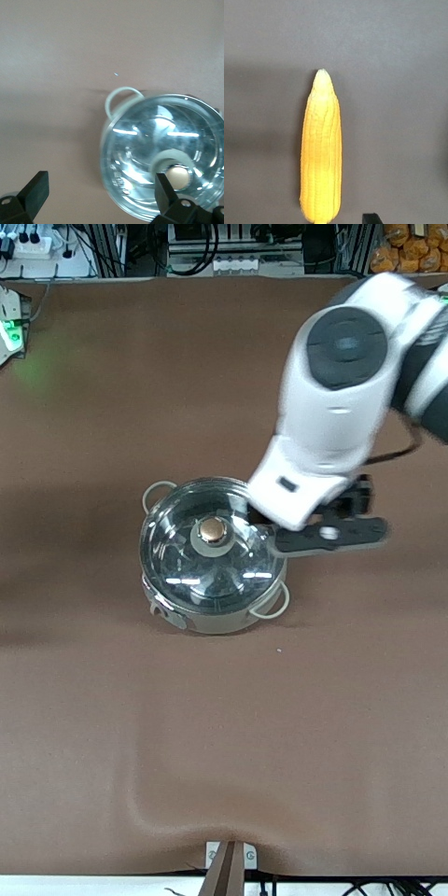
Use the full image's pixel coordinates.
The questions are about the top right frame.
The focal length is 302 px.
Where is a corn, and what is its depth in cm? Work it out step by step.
Position in the image: (321, 154)
Edge pixels: (300, 155), (341, 155)
Apparent size = 341 - 300 = 41 px
Physical size ≈ 4.6 cm
Depth = focal length × physical size / apparent size = 302 × 4.6 / 41 = 33.9 cm
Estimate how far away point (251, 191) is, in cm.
38.9
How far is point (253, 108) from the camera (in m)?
0.37
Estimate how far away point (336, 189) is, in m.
0.34
